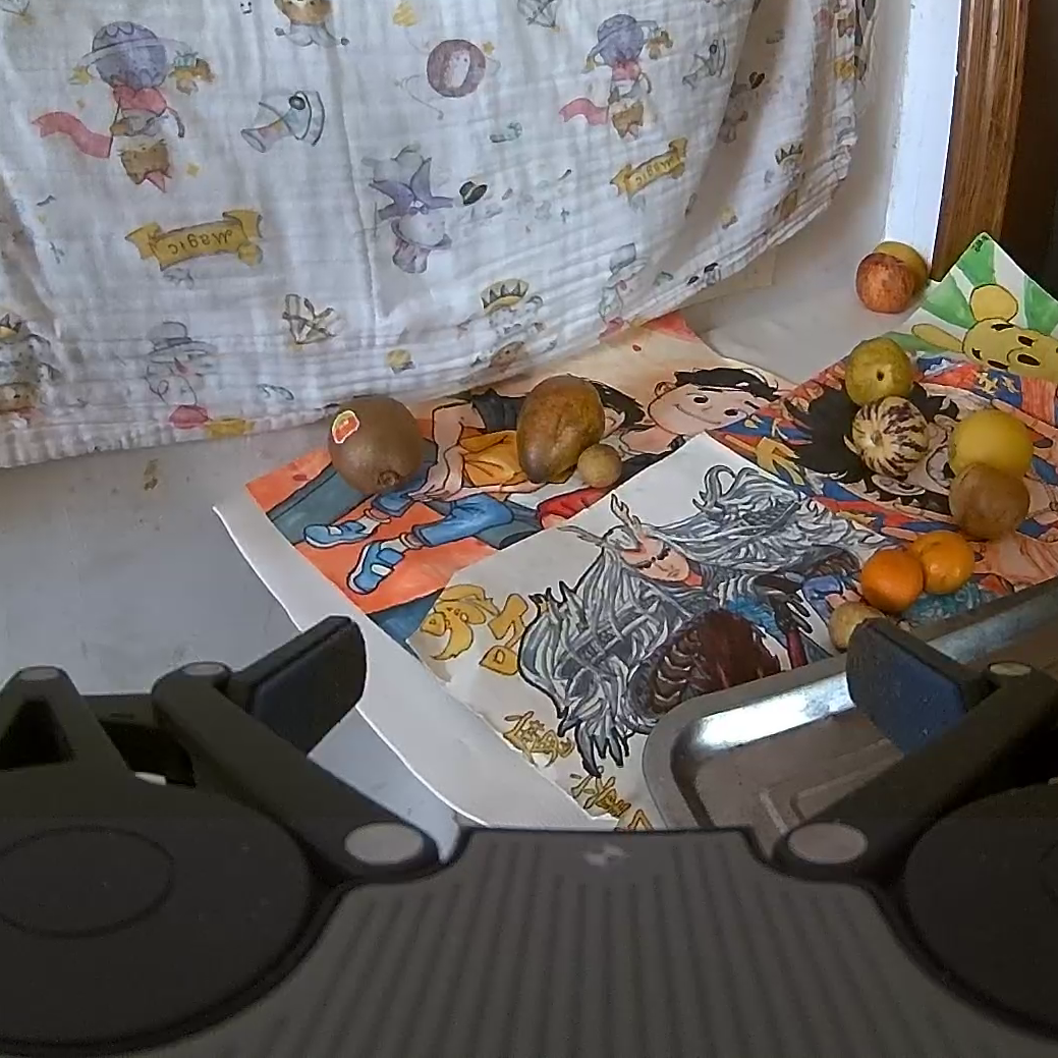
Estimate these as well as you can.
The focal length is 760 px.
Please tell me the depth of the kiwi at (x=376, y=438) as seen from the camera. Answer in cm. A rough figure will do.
42 cm
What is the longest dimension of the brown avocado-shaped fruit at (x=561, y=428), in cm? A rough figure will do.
7 cm
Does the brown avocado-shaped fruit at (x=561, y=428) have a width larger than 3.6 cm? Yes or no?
yes
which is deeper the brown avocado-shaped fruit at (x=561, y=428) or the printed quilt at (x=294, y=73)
the brown avocado-shaped fruit
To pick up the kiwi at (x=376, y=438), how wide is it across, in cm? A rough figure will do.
6 cm
